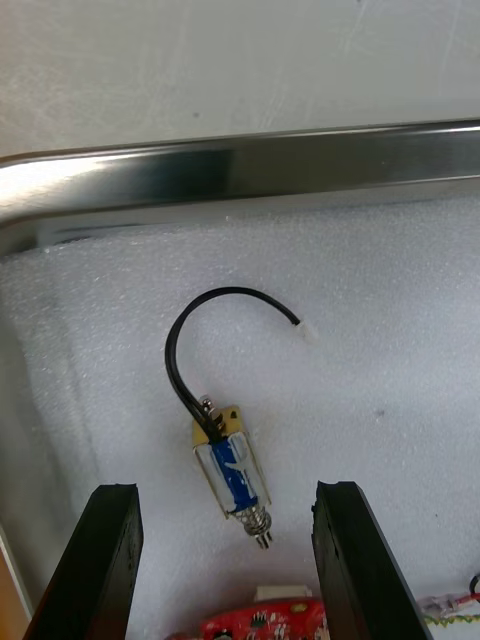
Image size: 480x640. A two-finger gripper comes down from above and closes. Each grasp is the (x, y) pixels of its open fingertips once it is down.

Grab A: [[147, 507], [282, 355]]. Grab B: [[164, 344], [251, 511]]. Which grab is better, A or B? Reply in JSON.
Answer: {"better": "A", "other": "too_narrow"}

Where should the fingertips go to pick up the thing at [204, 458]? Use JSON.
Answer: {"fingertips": [[170, 470], [285, 431]]}

